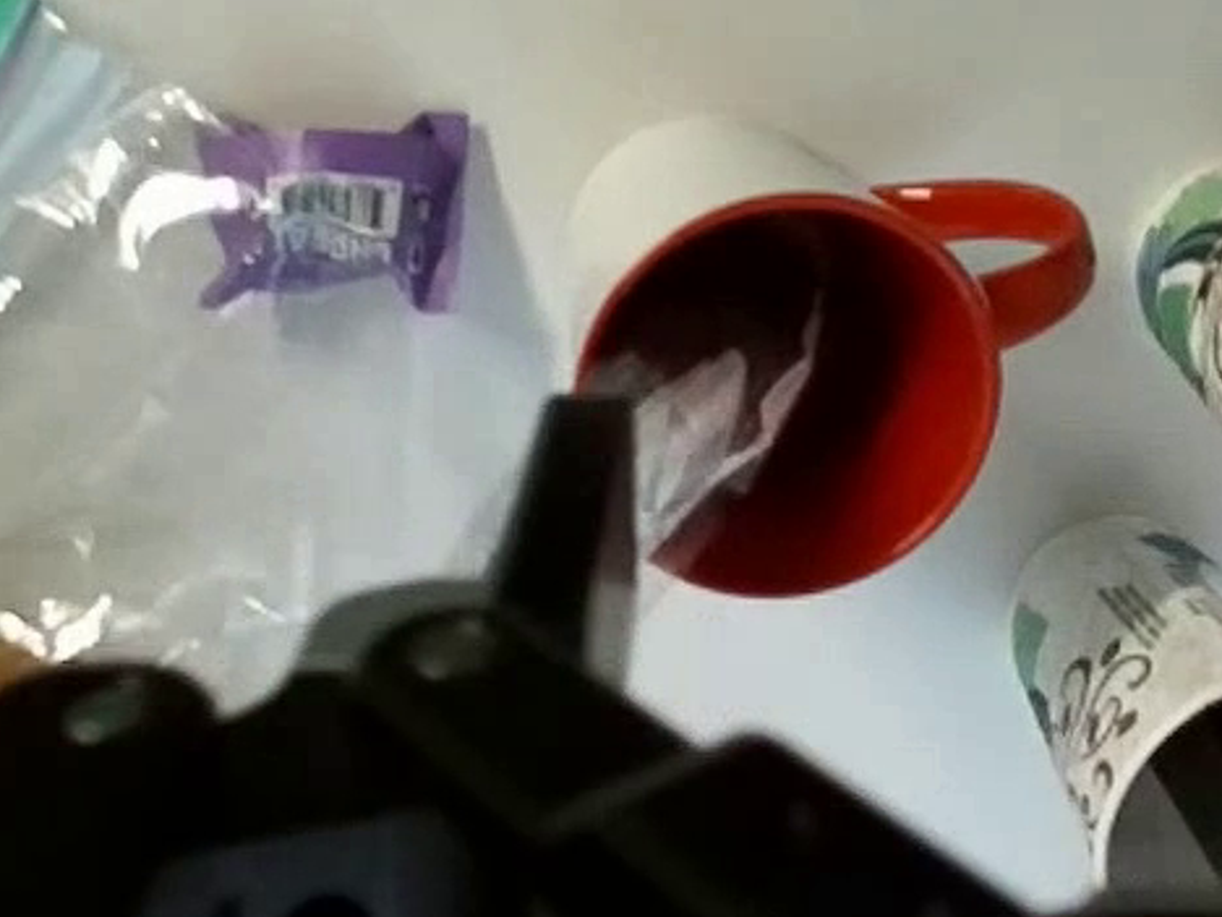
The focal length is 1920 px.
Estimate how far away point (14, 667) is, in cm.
47.2
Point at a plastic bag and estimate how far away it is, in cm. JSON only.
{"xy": [100, 414], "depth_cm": 46.3}
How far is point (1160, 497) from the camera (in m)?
0.535
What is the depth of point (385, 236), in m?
0.445
